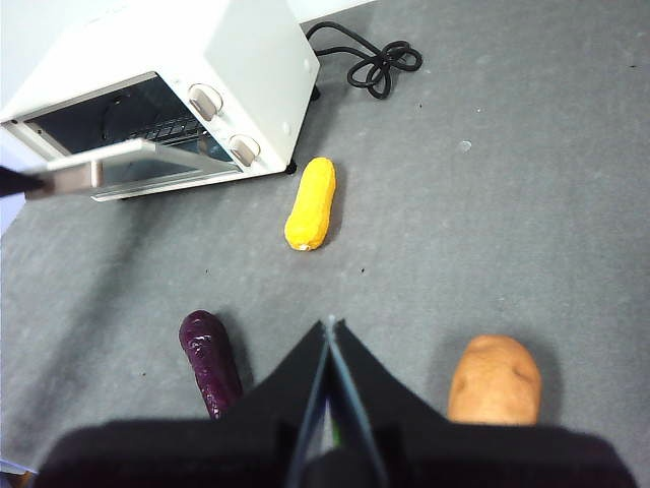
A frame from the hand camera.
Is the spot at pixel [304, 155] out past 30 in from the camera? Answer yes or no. no
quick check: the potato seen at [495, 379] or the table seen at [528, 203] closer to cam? the potato
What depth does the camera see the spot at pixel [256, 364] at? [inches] approx. 18.3 in
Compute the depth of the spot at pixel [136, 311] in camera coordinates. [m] approx. 0.587 m
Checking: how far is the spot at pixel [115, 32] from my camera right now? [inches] approx. 22.7 in
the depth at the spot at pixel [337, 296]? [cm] approx. 46.8 cm
